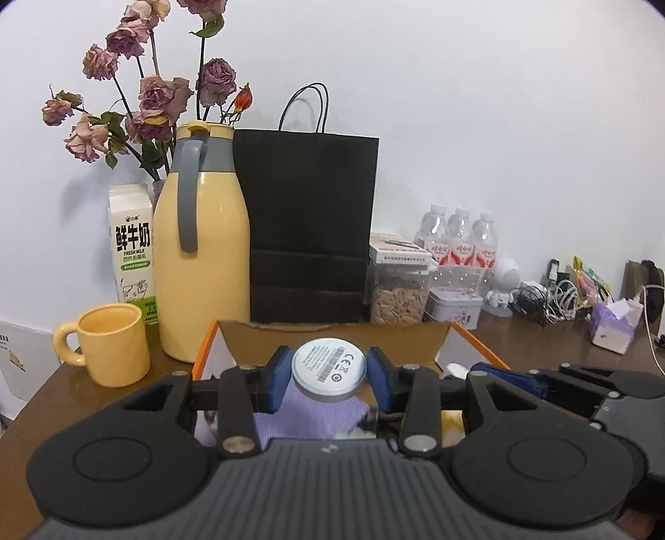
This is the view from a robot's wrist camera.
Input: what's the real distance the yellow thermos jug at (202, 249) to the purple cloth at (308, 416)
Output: 221mm
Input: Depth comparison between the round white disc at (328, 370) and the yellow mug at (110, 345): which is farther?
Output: The yellow mug
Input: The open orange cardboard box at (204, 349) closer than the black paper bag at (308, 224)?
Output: Yes
